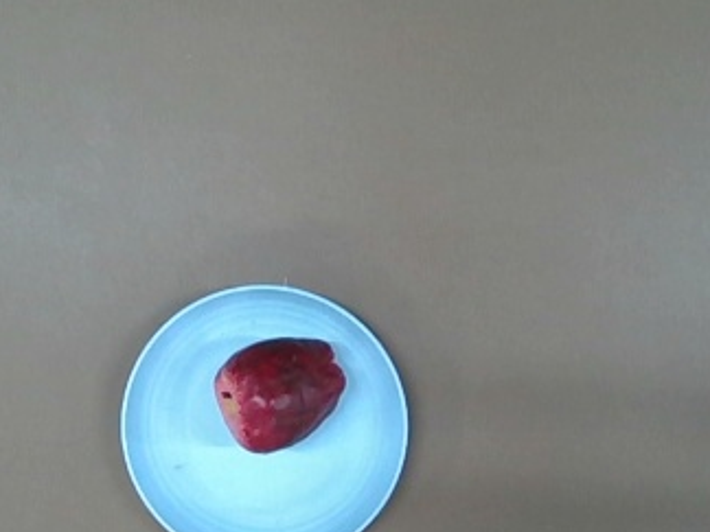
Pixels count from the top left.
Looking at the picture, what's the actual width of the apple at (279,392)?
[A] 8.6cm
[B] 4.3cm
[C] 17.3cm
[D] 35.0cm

[A]

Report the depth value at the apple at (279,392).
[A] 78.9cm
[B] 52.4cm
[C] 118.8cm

[B]

